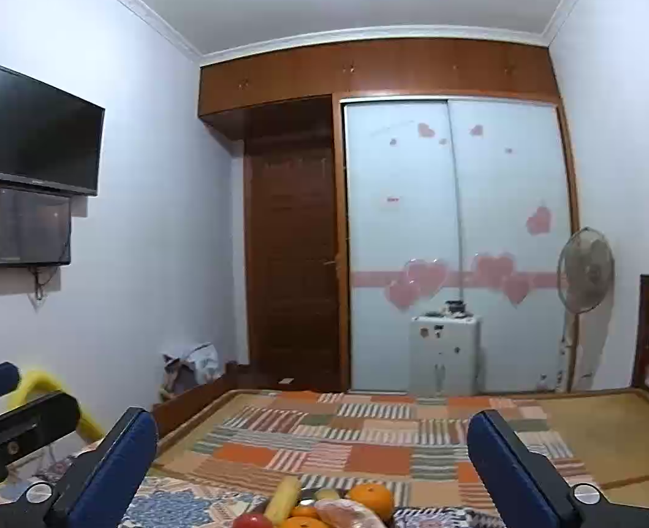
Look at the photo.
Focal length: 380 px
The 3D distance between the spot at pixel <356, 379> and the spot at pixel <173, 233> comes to 5 ft.
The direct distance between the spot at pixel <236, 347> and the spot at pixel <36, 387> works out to 7 ft.
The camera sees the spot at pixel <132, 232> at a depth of 6 ft.
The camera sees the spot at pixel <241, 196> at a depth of 10 ft.
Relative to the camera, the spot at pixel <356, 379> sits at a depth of 8 ft.
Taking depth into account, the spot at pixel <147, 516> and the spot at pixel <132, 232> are 6 ft apart.
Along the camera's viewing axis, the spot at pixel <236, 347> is 10 ft out.
